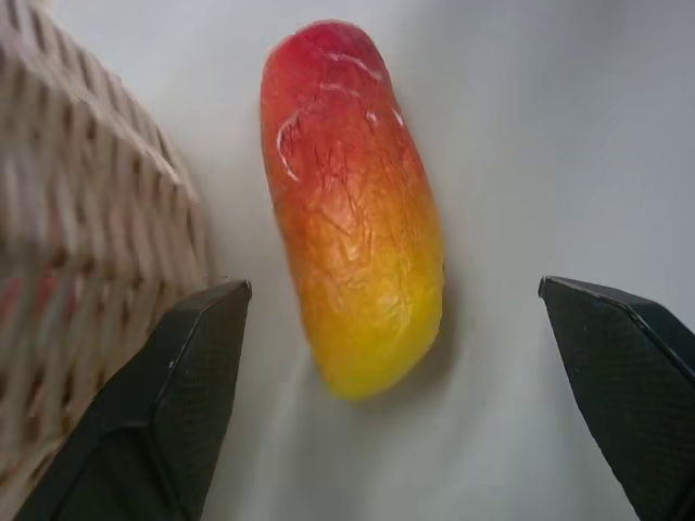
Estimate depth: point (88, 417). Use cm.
5.8 cm
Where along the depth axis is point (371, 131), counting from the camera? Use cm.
11.3 cm
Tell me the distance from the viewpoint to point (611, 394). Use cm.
7.6 cm
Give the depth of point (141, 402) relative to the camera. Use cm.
5.8 cm
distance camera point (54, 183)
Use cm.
8.5 cm
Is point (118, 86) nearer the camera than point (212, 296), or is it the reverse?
point (212, 296)
